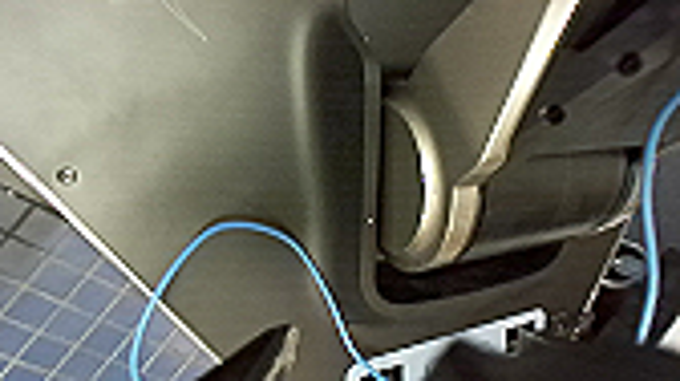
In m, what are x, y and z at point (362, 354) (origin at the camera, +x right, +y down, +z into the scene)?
(0.022, 0.126, 0.297)

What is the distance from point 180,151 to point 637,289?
1.008 m

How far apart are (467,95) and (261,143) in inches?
5.26

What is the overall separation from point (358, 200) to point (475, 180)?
0.258 ft

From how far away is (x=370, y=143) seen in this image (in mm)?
231

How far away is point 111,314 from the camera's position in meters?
0.544

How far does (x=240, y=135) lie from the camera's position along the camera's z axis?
241 millimetres

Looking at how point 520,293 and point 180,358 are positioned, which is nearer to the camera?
point 520,293

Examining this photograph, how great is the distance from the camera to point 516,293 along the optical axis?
0.349m

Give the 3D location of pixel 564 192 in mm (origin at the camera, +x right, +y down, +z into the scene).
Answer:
(139, -5, 219)

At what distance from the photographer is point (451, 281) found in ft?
1.026

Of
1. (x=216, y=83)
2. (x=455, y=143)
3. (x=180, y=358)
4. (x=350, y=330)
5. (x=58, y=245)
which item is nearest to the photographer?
(x=455, y=143)

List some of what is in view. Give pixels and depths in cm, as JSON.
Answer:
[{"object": "dark tiled floor", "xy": [62, 306], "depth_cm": 51.6}]

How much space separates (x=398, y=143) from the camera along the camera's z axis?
0.724 feet

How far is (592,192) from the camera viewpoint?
0.227 metres

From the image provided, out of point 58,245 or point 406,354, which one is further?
point 58,245

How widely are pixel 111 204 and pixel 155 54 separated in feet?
0.307

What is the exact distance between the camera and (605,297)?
0.867 m
